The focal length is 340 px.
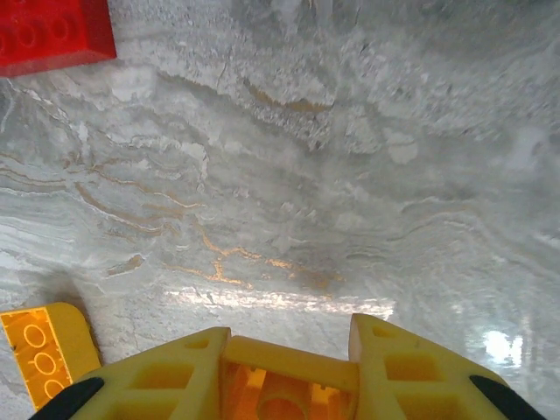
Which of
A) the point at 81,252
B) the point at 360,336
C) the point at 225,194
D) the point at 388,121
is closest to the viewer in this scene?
the point at 360,336

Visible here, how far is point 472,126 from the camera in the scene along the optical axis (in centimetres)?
13.4

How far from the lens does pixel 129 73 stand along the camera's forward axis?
158mm

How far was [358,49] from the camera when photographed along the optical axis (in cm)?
13.6

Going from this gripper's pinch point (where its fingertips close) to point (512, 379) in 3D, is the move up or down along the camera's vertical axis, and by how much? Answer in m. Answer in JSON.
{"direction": "down", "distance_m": 0.040}

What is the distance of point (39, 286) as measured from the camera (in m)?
0.196

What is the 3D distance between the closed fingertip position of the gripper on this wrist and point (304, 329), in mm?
78

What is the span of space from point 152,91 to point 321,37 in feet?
0.262

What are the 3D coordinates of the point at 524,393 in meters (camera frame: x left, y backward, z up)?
(-0.109, -0.151, -0.082)

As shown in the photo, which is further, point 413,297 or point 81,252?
point 81,252

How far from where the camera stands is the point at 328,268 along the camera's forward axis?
0.158 metres

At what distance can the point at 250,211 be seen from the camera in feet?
0.524

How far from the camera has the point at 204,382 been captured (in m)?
0.062

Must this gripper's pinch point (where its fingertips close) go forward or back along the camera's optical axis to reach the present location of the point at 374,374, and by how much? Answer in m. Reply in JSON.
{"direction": "back", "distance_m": 0.030}

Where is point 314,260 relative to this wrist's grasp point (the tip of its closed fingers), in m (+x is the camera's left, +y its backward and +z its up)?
(-0.014, -0.065, 0.012)

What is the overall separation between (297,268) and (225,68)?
95mm

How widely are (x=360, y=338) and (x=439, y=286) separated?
85mm

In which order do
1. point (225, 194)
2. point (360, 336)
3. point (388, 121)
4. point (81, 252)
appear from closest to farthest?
point (360, 336) → point (388, 121) → point (225, 194) → point (81, 252)

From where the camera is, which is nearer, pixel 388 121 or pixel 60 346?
pixel 388 121

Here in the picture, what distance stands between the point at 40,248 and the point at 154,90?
0.372 ft

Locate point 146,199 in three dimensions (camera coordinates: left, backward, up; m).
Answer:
(0.067, -0.170, 0.005)

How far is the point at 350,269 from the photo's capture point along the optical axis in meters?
0.156

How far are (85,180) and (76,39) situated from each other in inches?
2.65

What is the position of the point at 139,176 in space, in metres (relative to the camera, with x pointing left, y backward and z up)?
(0.070, -0.168, 0.017)

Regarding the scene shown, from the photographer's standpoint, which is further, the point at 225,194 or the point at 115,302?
the point at 115,302

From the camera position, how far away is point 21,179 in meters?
0.183

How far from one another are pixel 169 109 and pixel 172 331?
0.115m
